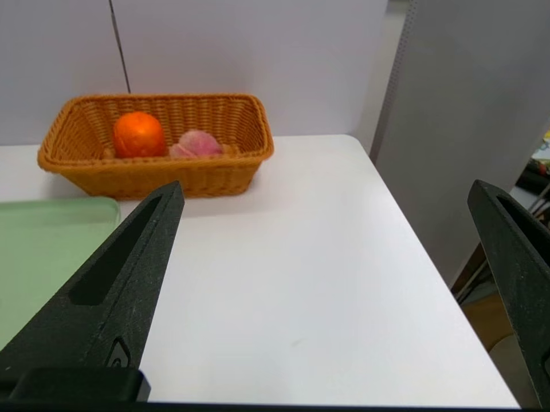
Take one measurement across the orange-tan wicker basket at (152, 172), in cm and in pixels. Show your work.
True span: about 28.7 cm
Edges: (39, 148), (273, 145)
Apparent span = sqrt((273 - 39)^2 + (148 - 145)^2) = 234 px
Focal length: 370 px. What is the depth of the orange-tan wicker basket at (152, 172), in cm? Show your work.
Depth = focal length * true span / apparent span = 370 * 28.7 / 234 = 45.4 cm
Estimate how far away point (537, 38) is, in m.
0.652
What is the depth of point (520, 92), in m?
0.720
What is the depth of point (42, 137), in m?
0.607
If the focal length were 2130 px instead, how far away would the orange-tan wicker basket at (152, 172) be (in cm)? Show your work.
Depth = focal length * true span / apparent span = 2130 * 28.7 / 234 = 261.2 cm
